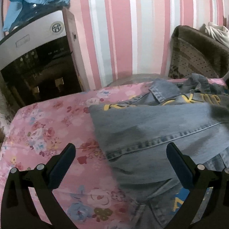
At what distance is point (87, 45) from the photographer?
0.57 meters

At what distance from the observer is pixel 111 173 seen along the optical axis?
156 mm

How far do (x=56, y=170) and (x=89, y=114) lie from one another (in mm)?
185

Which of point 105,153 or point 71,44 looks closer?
point 105,153

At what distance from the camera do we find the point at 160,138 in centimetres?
15.3

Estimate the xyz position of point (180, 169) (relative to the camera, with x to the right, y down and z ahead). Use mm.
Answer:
(53, 45, 71)

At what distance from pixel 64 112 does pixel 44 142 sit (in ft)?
0.30

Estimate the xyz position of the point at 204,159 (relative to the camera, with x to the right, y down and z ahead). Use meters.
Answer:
(0.132, 0.068, 0.114)

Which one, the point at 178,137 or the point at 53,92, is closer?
the point at 178,137

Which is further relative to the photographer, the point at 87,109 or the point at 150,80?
the point at 150,80

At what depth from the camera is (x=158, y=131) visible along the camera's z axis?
0.16 meters

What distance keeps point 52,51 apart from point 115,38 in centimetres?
43.0

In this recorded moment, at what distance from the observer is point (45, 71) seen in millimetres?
359

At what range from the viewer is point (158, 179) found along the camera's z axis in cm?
11.2

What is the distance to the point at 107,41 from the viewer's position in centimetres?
57.7

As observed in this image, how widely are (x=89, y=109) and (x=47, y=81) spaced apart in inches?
14.27

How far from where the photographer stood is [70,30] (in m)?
0.30
